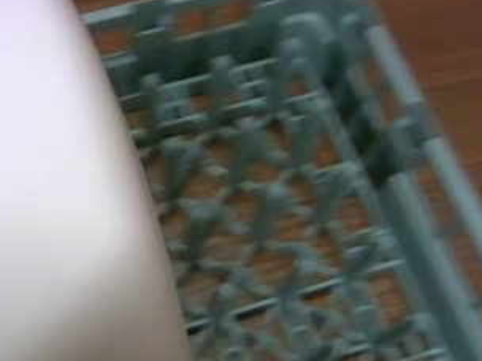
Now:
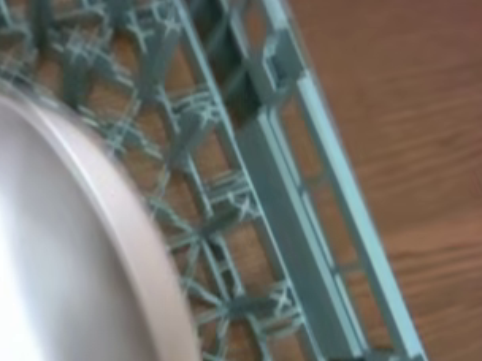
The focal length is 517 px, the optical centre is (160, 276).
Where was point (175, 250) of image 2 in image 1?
[321, 291]
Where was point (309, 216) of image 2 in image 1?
[447, 259]
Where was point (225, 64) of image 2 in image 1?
[365, 140]
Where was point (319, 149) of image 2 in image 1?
[453, 196]
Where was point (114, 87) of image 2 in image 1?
[271, 161]
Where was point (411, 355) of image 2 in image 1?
out of view
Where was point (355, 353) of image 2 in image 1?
out of view
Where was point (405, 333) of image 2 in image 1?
out of view
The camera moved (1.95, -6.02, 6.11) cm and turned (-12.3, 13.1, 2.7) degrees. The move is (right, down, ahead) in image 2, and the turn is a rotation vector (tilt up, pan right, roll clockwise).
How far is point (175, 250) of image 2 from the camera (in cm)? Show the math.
Same point in image 1: (321, 291)
Lens distortion: small
Corrected for the turn = (321, 291) rotated by (12.3, -13.1, -2.7) degrees = (197, 175)
Disparity in y = 175 - 250 = -75 px
Pixels from centre = 175 - 276 = -101 px
Depth = (focal length × move down - pixels from centre × move ahead) / disparity = (517 × (-6.02) - (-101) × 6.11) / (-75) = (-3112.34 - (-617.11)) / (-75) = -2495.23 / (-75) = 33.3 cm
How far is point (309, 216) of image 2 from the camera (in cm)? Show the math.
Same point in image 1: (447, 259)
Lens distortion: small
Corrected for the turn = (447, 259) rotated by (12.3, -13.1, -2.7) degrees = (310, 142)
Disparity in y = 142 - 216 = -74 px
Pixels from centre = 142 - 276 = -134 px
Depth = (focal length × move down - pixels from centre × move ahead) / disparity = (517 × (-6.02) - (-134) × 6.11) / (-74) = (-3112.34 - (-818.74)) / (-74) = -2293.6 / (-74) = 31.0 cm
